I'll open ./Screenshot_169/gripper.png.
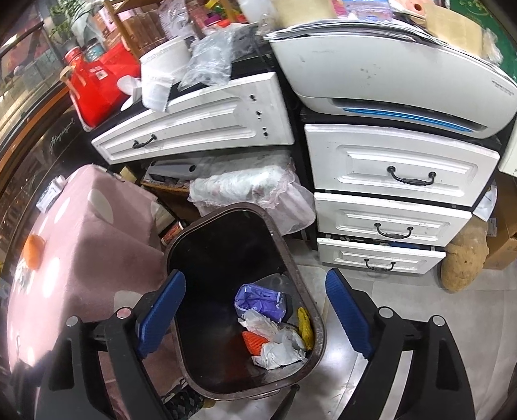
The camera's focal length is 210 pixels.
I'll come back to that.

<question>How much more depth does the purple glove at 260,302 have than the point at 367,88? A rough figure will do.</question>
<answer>How much farther the purple glove at 260,302 is than the point at 367,88 from the camera: 10 inches.</answer>
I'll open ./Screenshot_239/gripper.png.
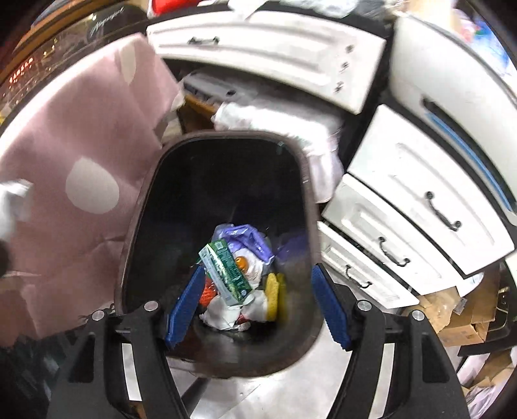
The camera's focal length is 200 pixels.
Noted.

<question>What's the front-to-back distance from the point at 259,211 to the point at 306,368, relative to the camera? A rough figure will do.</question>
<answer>How much farther the point at 306,368 is than the point at 259,211 from the camera: 4 inches.</answer>
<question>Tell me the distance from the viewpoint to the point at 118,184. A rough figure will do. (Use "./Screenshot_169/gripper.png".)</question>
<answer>Seen from the camera, the point at 118,184 lies at a depth of 14 inches.</answer>
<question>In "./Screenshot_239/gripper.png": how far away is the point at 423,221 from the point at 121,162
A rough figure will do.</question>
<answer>The direct distance between the point at 121,162 and the point at 423,221 works out to 20 inches.</answer>
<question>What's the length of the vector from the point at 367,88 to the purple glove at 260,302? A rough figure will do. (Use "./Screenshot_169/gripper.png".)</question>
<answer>Going straight from the point at 367,88 to the purple glove at 260,302 covers 19 inches.</answer>
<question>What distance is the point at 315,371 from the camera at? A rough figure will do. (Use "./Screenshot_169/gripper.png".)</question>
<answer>Relative to the camera, the point at 315,371 sits at a depth of 21 inches.</answer>
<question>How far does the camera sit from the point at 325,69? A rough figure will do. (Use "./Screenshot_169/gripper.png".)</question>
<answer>Relative to the camera, the point at 325,69 sits at a depth of 8 inches.</answer>
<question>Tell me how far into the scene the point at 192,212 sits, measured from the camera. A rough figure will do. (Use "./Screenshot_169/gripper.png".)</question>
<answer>The point at 192,212 lies at roughly 36 inches from the camera.</answer>
